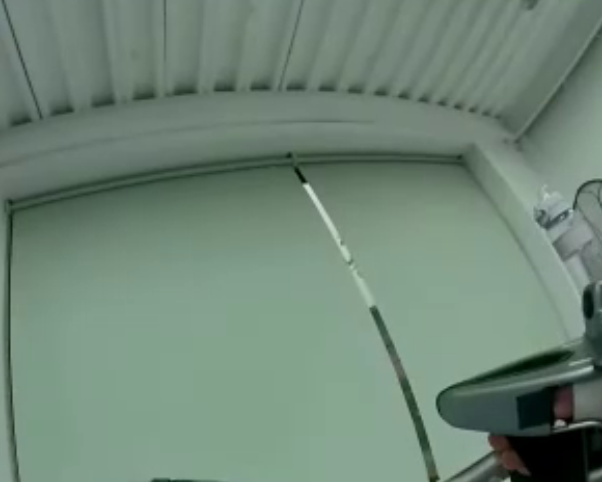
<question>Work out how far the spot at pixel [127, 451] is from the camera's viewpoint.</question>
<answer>Estimated at 32.6 in.</answer>
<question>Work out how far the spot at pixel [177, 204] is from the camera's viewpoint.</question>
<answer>Estimated at 63.9 in.</answer>
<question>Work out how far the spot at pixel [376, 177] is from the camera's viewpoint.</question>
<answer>Estimated at 91.3 in.</answer>
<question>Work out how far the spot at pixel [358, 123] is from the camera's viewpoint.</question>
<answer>Estimated at 89.5 in.</answer>
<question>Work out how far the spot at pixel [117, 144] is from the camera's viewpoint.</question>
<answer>Estimated at 59.8 in.</answer>
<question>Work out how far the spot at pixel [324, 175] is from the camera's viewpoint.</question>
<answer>Estimated at 84.3 in.</answer>
